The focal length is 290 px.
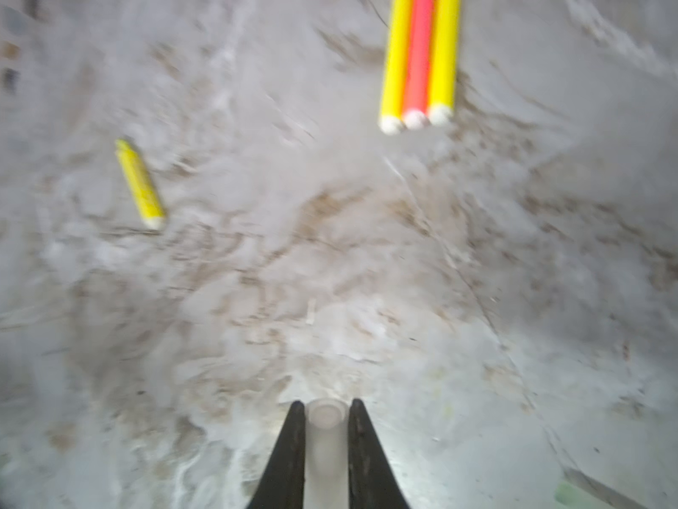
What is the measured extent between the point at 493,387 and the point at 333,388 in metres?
0.099

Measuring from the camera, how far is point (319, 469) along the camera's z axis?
0.066 metres

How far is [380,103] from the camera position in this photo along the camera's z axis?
21.5cm

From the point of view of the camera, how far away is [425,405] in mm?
180

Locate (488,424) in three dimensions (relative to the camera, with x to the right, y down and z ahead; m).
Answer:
(0.085, 0.091, 0.168)

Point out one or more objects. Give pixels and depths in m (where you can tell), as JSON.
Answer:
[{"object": "clear pen cap", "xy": [325, 444]}, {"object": "lone yellow pen", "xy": [141, 185], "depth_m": 0.282}]

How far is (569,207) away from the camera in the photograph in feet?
0.551

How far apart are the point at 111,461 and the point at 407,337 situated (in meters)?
0.305

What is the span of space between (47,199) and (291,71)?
375 millimetres

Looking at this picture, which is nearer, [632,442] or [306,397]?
[632,442]

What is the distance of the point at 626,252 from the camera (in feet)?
0.515

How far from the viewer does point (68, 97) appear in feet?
1.230

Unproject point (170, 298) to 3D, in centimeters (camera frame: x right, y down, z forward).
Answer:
(-16.0, 3.9, 26.4)

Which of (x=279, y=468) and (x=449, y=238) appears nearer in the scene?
(x=279, y=468)

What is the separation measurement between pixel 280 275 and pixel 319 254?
3.7cm

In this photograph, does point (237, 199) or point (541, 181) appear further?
point (237, 199)

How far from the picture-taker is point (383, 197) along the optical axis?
20.6 cm

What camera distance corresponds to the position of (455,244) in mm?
186
